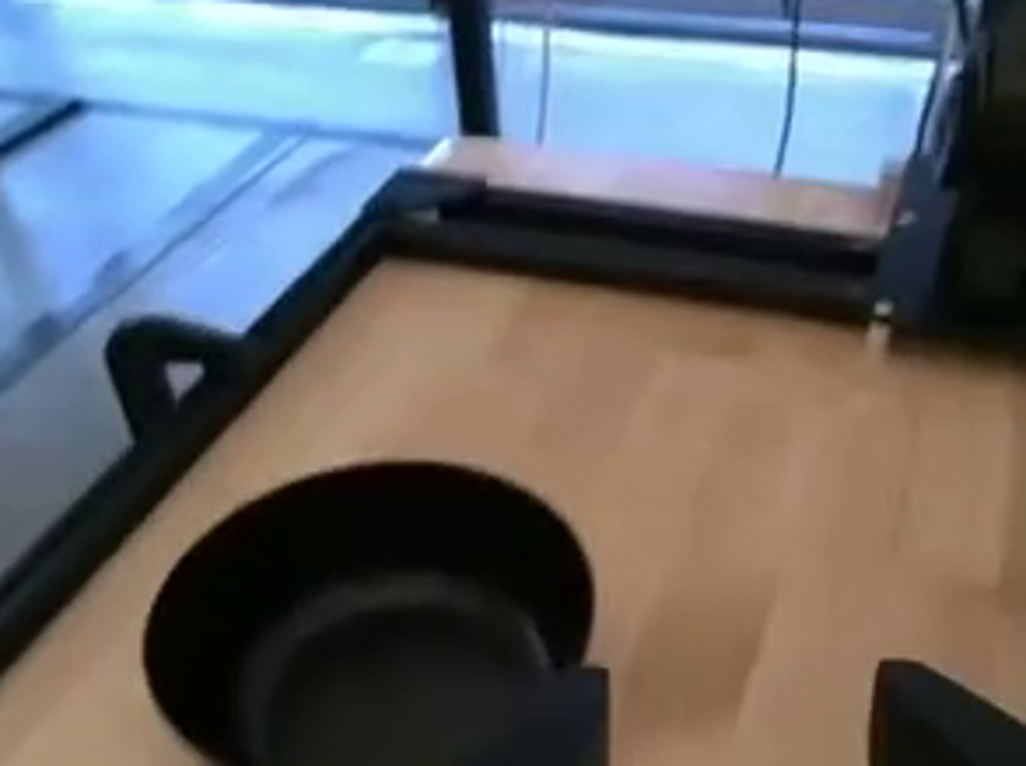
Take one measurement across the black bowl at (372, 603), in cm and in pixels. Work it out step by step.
Physical span ≈ 15.5 cm
Edges: (191, 742), (541, 503)
Apparent span = √((541 − 191)² + (742 − 503)²) = 424 px
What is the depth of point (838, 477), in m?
0.55
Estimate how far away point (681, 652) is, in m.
0.46
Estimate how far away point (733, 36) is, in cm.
322.3
